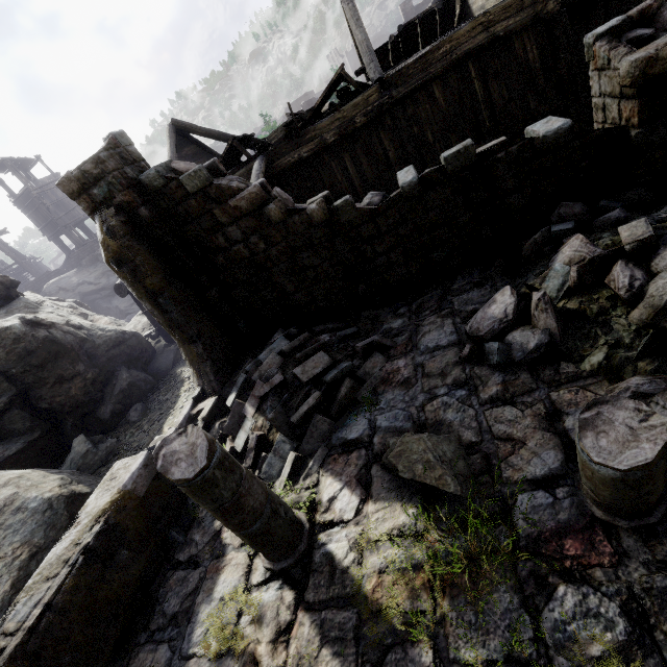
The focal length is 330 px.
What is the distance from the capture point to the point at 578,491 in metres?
3.36

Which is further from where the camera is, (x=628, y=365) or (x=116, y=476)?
(x=116, y=476)

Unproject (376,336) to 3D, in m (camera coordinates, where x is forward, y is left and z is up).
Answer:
(6.59, -0.86, -0.05)

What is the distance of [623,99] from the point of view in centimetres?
534

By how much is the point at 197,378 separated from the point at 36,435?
21.0ft

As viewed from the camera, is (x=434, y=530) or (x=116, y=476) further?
(x=116, y=476)

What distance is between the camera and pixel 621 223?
524cm

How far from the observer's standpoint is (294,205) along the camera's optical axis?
7043 mm

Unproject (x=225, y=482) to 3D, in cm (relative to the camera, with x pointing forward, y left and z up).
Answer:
(356, 115, -159)

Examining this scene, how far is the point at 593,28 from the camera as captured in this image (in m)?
11.3

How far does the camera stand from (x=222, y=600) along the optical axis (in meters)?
4.36

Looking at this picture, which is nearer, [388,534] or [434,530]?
[434,530]

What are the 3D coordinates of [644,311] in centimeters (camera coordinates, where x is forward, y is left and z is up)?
(395, -369, 27)

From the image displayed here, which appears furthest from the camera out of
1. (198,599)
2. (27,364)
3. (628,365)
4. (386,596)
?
(27,364)

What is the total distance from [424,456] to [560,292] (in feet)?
10.3

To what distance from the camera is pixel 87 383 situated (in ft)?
36.6

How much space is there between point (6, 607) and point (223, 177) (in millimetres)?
8228

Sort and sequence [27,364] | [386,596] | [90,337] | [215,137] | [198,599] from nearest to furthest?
[386,596] → [198,599] → [27,364] → [90,337] → [215,137]

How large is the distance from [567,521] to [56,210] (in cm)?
4008

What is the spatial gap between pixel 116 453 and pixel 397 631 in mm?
9359

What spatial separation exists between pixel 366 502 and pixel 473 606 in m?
1.60

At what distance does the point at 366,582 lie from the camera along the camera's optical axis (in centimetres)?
374

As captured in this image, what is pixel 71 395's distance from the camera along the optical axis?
10.7 m
